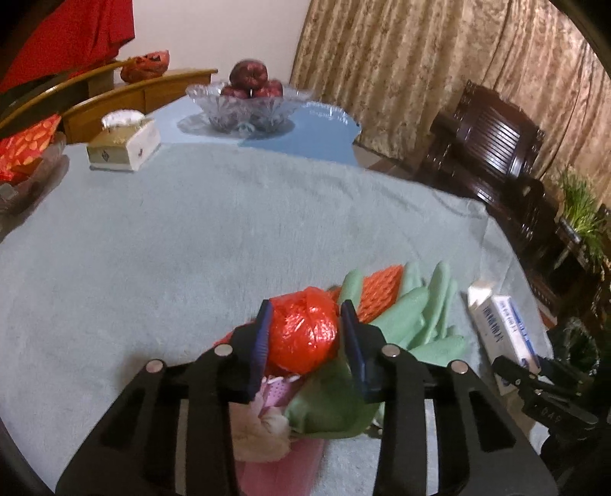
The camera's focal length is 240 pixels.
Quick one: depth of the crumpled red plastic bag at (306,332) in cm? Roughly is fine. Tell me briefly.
The camera is 11 cm from the crumpled red plastic bag at (306,332).

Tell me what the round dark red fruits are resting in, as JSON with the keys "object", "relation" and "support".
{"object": "round dark red fruits", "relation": "in", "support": "clear glass bowl"}

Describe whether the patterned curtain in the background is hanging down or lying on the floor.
The patterned curtain is hanging down.

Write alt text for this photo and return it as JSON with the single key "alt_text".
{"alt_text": "A black gripper reaches over a pale grey table towards a bright red item beside a green rubber glove, with furniture and a curtain in the background."}

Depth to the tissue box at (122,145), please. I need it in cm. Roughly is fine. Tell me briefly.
The tissue box at (122,145) sits about 23 cm away.

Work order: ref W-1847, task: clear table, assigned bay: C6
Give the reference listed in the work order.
W-1847

